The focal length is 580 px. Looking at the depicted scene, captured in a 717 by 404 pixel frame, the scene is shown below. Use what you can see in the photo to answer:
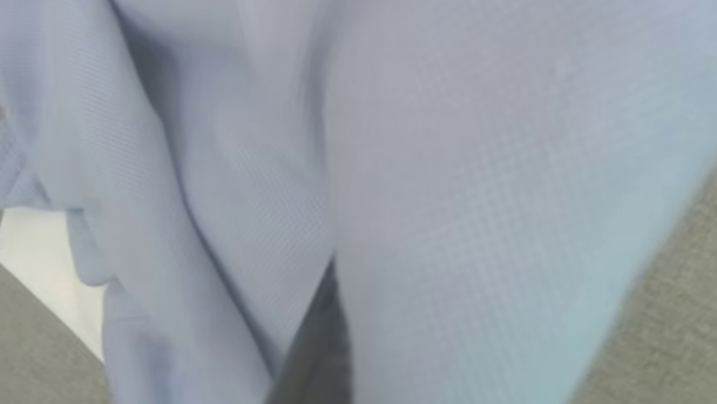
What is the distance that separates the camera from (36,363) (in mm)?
213

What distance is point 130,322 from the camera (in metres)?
0.179

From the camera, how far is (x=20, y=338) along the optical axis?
0.216m

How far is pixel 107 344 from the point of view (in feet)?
0.598

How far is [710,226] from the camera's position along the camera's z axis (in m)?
0.131

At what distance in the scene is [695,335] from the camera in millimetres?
132

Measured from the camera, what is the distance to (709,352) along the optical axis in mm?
131

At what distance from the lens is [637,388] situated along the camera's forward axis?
137 mm

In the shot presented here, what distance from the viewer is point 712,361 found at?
5.15 inches
